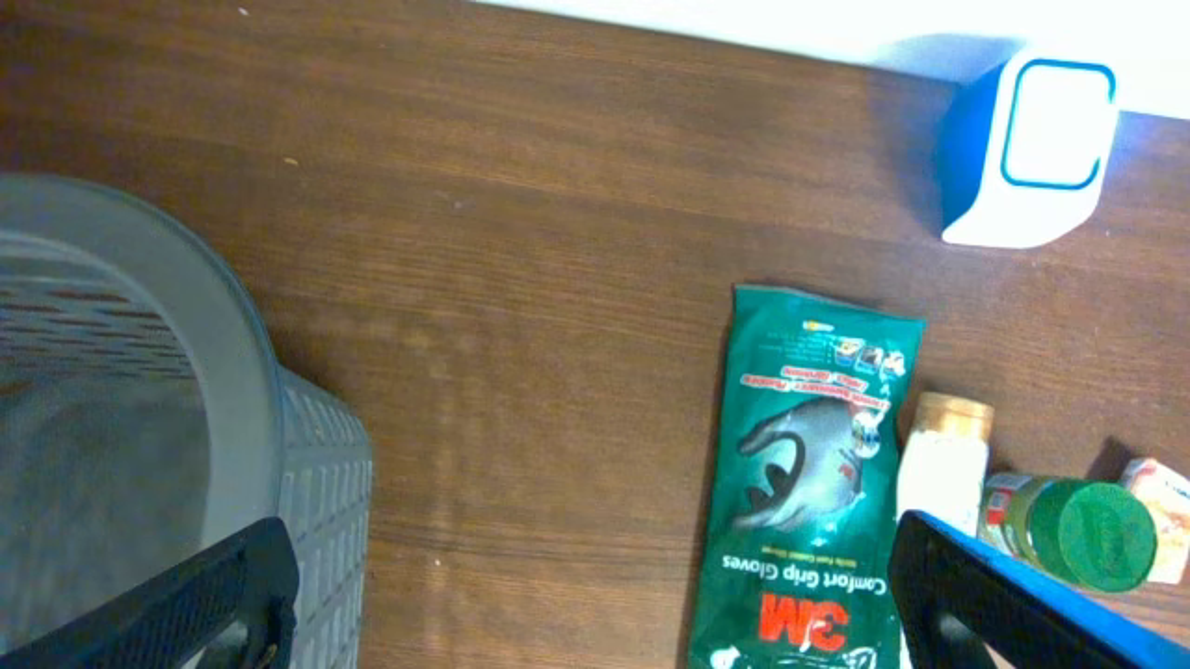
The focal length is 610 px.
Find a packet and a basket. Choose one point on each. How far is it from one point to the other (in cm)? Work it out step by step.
Packet: pixel (794, 610), depth ≈ 40.4 cm
Basket: pixel (171, 439), depth ≈ 39.7 cm
Difference across the image ≈ 43.1 cm
Depth difference = 40.4 − 39.7 = 0.7 cm
Distance = √(difference across the image² + depth difference²) = √(43.1² + 0.7²) = 43.1 cm
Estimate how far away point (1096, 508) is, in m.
0.369
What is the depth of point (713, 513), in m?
0.426
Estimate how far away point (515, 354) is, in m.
0.440
